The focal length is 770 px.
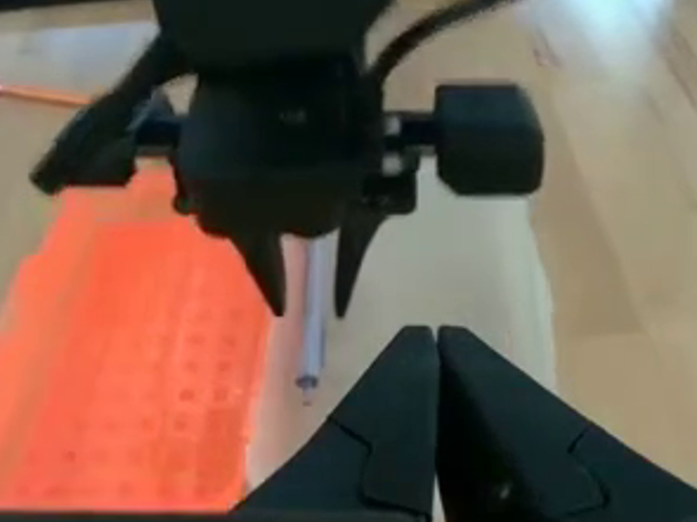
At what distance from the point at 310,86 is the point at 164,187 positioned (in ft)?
0.93

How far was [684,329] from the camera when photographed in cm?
39.3

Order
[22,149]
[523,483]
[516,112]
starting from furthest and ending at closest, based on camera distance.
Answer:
[22,149]
[516,112]
[523,483]

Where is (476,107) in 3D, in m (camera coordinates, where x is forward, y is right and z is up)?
(0.283, 0.048, 0.057)

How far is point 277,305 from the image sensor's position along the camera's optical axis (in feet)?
1.13

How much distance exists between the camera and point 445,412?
88mm

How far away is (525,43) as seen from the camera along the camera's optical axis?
1.956ft

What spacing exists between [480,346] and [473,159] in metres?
0.18

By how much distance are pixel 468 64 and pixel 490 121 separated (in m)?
0.33

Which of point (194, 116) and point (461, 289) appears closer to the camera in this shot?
point (194, 116)

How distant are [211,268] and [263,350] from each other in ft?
0.23

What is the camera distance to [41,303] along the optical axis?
1.427ft

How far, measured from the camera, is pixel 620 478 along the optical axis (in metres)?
0.07

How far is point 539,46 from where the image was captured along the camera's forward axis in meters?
0.59

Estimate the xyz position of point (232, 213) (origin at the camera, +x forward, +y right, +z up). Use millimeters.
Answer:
(240, -36, 15)

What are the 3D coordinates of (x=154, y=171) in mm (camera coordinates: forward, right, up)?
(506, -127, 59)

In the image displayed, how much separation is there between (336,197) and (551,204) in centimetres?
26.5

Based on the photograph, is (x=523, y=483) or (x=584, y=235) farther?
(x=584, y=235)

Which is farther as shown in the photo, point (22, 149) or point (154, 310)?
point (22, 149)

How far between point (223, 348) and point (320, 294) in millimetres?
59

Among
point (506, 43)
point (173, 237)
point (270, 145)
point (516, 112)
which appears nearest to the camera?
point (270, 145)

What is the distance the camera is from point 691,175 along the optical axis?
1.554 feet

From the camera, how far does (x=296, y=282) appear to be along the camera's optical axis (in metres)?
0.42
